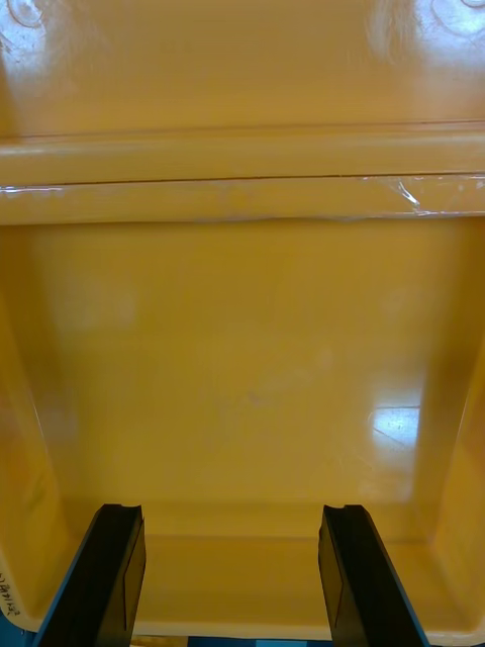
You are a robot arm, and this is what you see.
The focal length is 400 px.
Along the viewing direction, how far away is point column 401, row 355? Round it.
25 centimeters
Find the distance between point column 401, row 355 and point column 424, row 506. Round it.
14 centimeters
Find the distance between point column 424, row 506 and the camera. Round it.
31 centimeters
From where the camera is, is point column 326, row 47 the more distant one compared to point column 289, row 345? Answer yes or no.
No
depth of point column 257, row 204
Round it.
16 centimeters
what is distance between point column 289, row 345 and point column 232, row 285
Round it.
5 centimeters
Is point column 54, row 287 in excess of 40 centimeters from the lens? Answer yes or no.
No
